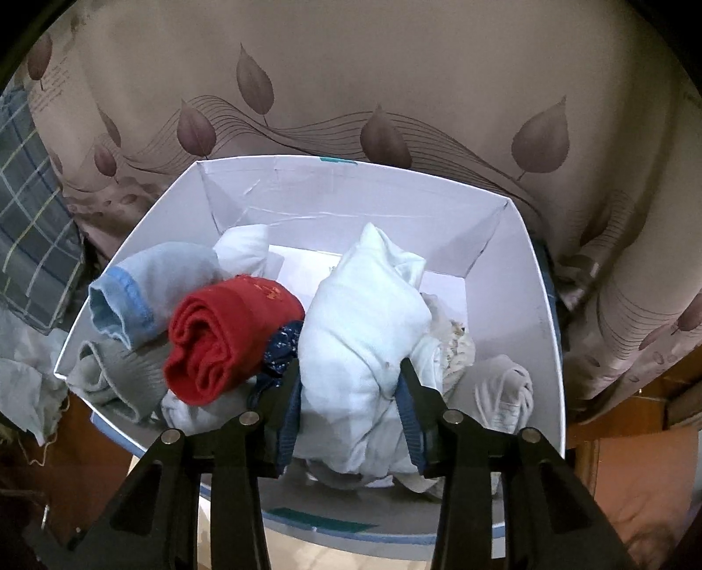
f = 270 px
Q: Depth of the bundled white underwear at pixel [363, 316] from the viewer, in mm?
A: about 101 mm
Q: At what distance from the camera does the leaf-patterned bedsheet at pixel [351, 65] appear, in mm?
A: about 164 mm
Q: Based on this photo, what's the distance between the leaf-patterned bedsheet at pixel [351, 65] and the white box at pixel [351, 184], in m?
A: about 0.109 m
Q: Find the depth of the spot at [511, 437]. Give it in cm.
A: about 6.7 cm
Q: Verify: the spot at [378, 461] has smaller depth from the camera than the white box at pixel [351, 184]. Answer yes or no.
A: yes
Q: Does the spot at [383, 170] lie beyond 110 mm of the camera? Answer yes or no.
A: yes
